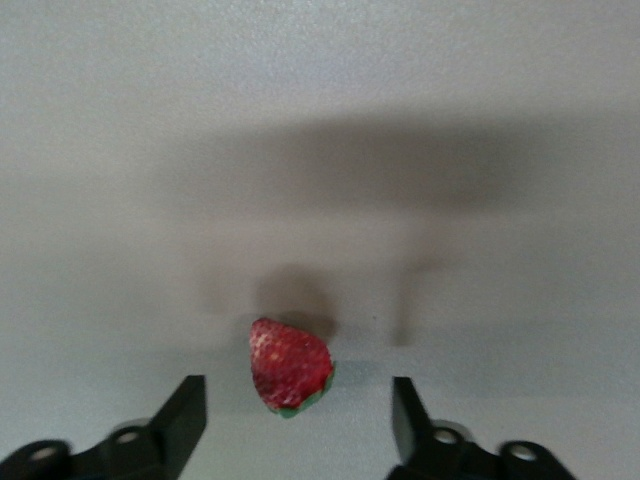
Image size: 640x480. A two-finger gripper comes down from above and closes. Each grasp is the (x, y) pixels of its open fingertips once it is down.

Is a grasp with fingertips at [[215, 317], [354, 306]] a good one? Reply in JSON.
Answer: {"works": false, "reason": "slips"}

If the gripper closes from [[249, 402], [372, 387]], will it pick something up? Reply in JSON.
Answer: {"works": false, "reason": "slips"}

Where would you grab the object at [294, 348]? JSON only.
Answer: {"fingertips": [[225, 332], [363, 368]]}

